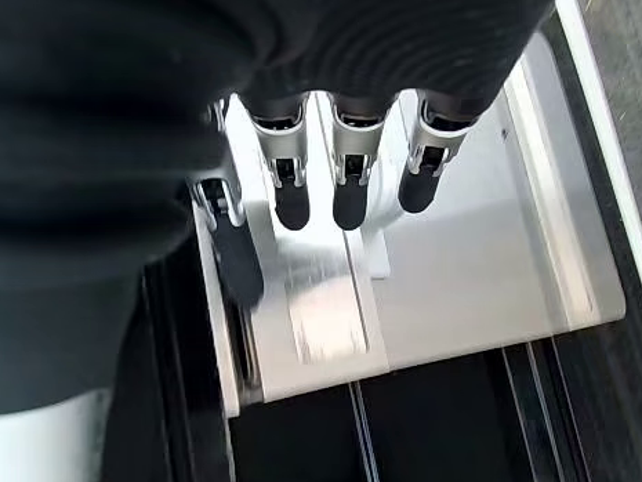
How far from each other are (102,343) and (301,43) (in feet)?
0.20

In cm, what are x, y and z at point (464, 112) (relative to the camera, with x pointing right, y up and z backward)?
(3.5, 3.1, -11.0)

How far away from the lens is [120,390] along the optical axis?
0.579ft

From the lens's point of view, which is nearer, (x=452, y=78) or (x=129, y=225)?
(x=129, y=225)

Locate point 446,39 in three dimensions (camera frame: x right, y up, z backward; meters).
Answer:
(0.021, 0.034, -0.079)

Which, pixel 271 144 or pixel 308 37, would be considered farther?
pixel 271 144

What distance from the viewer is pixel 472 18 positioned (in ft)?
0.24

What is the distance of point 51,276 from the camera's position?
6.1 cm

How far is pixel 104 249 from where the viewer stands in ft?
0.21

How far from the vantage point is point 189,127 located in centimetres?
6.4

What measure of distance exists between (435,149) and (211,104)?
0.09 metres

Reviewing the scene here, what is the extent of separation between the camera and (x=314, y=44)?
0.07m

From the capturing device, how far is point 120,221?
0.06 meters

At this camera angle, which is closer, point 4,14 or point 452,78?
point 4,14

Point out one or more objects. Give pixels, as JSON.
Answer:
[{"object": "black liner", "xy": [423, 473]}]

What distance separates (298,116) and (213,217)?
5.4cm

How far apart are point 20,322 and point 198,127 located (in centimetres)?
4.2

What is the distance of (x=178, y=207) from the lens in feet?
0.23
